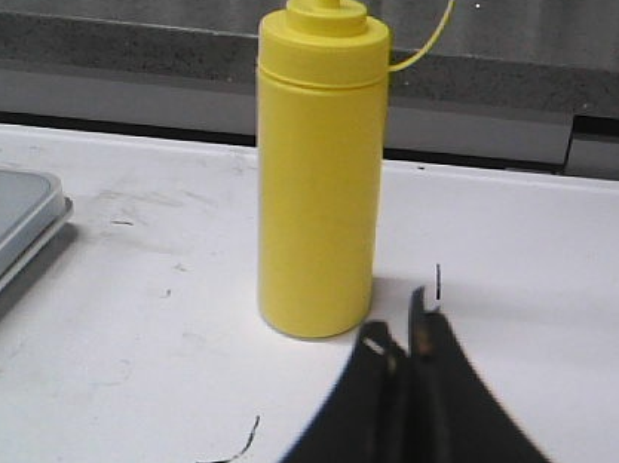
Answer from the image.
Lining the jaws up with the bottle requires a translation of 1.3 inches to the left and 0.1 inches up.
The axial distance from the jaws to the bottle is 8.6 inches.
